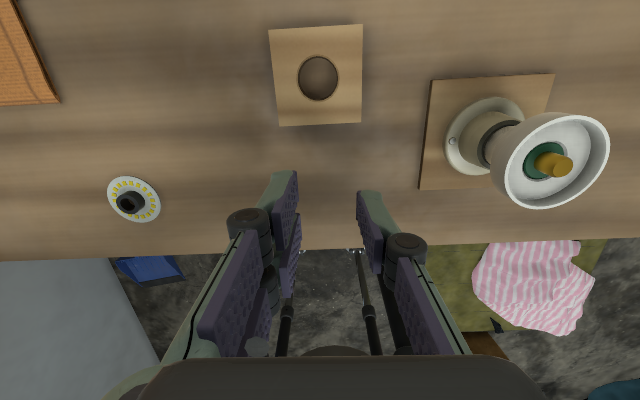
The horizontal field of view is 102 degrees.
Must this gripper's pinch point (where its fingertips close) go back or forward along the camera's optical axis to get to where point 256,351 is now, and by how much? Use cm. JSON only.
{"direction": "back", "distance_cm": 10.8}

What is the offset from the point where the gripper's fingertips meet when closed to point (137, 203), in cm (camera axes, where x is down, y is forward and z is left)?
(-0.8, 10.1, 16.9)

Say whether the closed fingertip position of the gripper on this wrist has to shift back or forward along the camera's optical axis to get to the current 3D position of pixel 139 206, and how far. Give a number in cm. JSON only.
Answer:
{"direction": "forward", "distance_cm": 10.3}

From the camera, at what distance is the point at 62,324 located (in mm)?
1047

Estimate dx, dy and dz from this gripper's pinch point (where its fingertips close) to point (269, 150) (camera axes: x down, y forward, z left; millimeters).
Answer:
(-54, 90, 48)

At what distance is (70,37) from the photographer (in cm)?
18.8

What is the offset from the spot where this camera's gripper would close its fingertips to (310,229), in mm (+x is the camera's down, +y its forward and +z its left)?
(18, 124, 14)

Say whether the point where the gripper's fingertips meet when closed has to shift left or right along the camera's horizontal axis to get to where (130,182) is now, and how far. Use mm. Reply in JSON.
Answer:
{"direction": "left", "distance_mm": 175}

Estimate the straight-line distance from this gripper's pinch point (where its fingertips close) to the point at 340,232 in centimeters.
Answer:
12.8

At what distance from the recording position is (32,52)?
18.7 centimetres

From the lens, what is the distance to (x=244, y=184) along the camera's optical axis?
23.6 centimetres

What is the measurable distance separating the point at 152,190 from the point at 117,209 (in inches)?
1.72

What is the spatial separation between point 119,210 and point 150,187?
1.71 inches

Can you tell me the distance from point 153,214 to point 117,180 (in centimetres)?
4.2

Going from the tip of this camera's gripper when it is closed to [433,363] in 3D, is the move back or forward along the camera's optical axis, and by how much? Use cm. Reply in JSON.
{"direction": "back", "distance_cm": 11.2}

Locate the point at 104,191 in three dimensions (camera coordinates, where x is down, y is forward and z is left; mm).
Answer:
(-8, 240, 200)

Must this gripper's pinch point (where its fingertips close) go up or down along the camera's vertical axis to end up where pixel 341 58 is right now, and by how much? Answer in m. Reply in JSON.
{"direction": "up", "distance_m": 0.105}

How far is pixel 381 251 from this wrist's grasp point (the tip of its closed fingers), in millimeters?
36

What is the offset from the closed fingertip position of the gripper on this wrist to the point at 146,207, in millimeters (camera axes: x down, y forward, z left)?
(-4, 113, 168)

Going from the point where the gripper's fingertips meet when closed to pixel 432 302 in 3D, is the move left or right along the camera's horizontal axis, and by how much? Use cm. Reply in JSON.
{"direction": "right", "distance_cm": 2.7}
